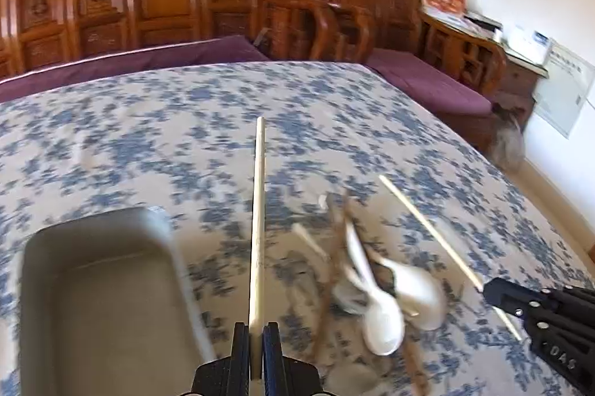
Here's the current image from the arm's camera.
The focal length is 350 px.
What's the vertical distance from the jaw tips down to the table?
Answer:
12.1 centimeters
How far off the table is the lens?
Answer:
24.0 centimeters
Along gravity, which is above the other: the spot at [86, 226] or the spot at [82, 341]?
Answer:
the spot at [86, 226]
